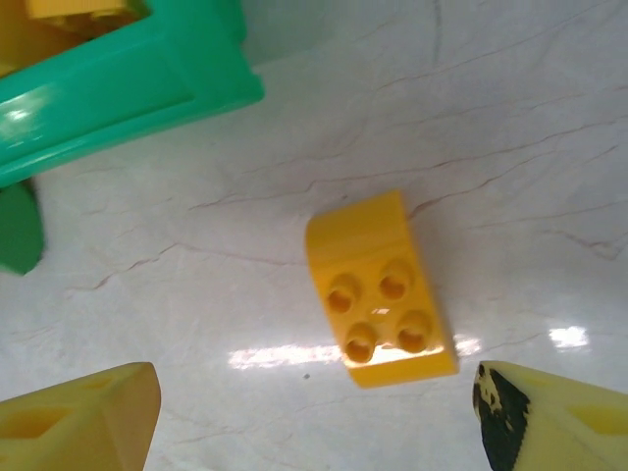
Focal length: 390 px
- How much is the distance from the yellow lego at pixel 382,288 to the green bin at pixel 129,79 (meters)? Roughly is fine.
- 0.09 meters
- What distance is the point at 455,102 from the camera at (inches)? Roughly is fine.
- 4 inches
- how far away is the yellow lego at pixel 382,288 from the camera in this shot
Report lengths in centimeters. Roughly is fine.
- 11 centimeters
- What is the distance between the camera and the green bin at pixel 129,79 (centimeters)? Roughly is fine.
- 10 centimeters
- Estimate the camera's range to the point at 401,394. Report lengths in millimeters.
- 139 millimeters
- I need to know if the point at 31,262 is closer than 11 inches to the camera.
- yes
